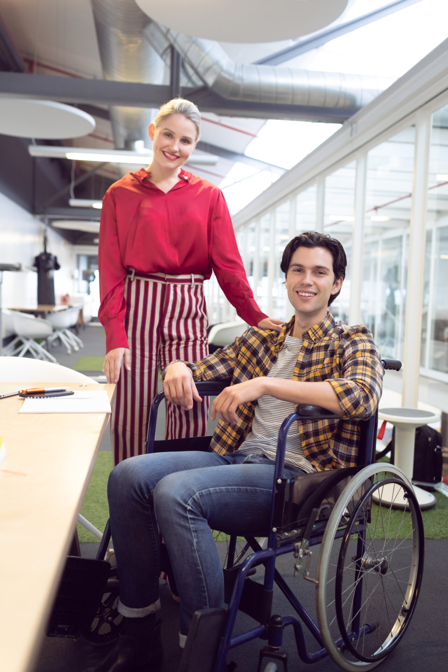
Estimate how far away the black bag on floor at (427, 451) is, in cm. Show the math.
Opposite edges: (429, 426), (425, 483)
Physical span ≈ 33.7 cm
Span in pixels = √((429 - 425)² + (483 - 426)²) = 57 px
Focal length ≈ 530 px
Distance from the camera = focal length · physical span / span in pixels = 530 · 33.7 / 57 = 313.4 cm
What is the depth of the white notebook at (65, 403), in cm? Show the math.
Opposite edges: (23, 402), (109, 401)
Physical span ≈ 21.3 cm
Span in pixels = √((109 - 23)² + (402 - 401)²) = 86 px
Distance from the camera = focal length · physical span / span in pixels = 530 · 21.3 / 86 = 131.3 cm
